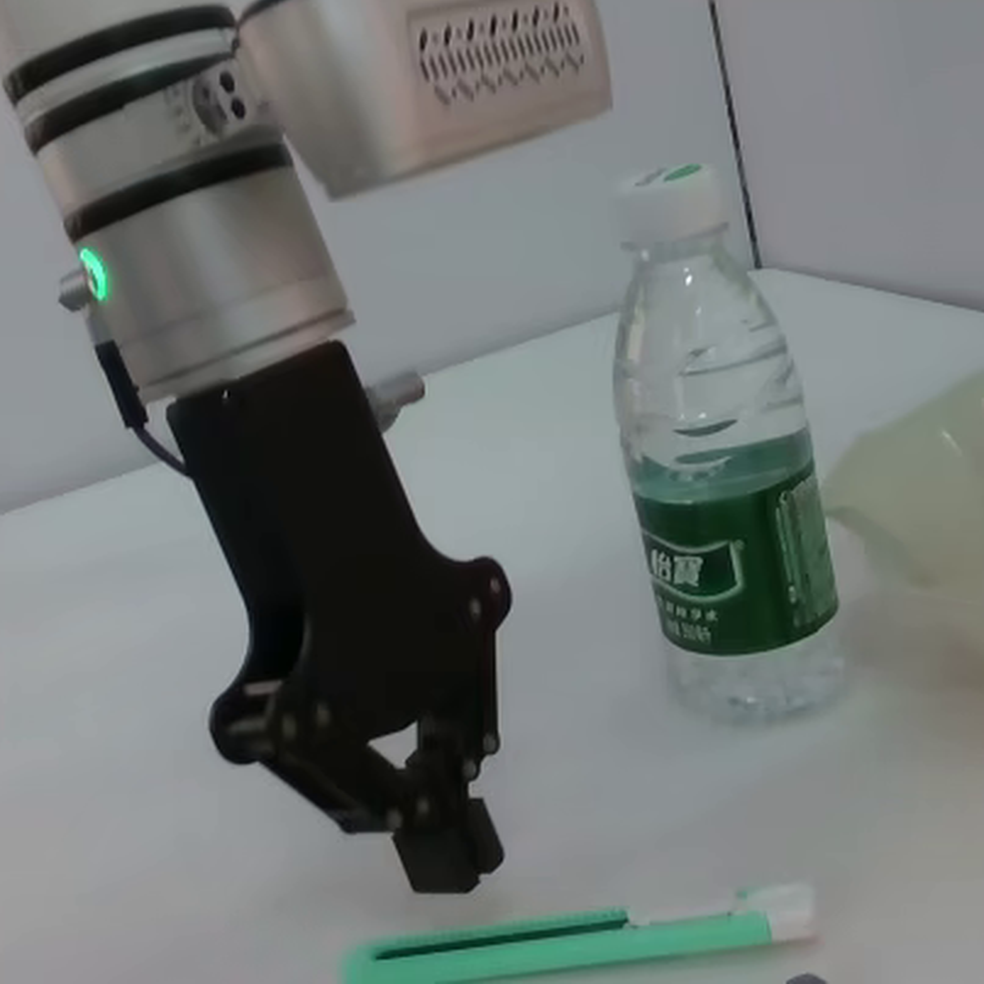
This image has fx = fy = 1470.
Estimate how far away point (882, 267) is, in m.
0.947
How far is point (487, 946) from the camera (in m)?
0.392
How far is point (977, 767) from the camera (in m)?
0.425
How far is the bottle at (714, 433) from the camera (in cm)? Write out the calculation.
Actual span ≈ 17.5 cm
Opposite edges: (669, 168), (763, 719)
Span in pixels = sqrt((763 - 669)^2 + (719 - 168)^2) = 559 px
Distance = focal length * actual span / span in pixels = 1470 * 17.5 / 559 = 46.0 cm
